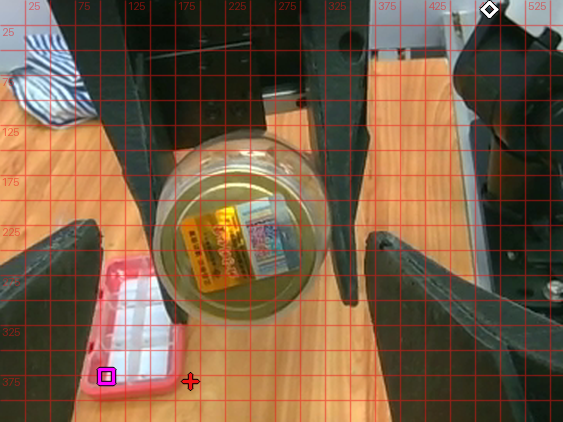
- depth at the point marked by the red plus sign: 15.6 inches
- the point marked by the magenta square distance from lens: 15.6 inches
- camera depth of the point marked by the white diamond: 15.2 inches
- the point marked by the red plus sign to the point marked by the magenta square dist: 2.2 inches
